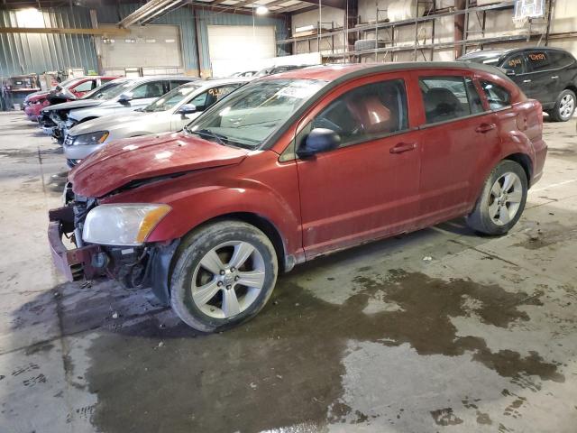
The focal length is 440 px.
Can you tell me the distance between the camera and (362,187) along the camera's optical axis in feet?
10.5

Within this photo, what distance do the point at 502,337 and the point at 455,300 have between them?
472mm

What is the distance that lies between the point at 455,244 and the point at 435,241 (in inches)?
7.3

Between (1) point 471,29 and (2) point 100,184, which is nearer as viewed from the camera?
(2) point 100,184

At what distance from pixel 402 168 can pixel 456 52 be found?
15099mm

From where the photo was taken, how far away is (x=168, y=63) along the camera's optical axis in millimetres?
25531

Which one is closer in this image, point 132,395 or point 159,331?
point 132,395

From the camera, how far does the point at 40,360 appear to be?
104 inches

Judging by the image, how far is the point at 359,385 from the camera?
2.31 m

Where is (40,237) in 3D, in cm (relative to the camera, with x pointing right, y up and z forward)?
(-262, -22, 464)

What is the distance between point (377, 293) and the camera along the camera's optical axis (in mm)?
3236

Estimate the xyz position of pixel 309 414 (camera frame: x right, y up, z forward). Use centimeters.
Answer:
(10, -96, 214)

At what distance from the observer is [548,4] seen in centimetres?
1338

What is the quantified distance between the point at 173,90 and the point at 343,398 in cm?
668

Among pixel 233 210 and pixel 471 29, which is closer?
pixel 233 210

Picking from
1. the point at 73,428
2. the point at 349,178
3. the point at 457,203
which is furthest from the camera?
the point at 457,203

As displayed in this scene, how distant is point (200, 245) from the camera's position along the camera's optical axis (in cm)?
262

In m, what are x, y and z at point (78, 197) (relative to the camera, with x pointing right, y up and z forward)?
(-1.43, 0.13, 3.01)

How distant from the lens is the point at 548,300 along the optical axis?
3.05m

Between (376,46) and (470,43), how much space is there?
4.41 metres

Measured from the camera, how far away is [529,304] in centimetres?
301

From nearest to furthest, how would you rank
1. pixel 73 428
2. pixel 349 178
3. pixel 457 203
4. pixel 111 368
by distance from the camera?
pixel 73 428 < pixel 111 368 < pixel 349 178 < pixel 457 203

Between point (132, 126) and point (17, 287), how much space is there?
3504mm
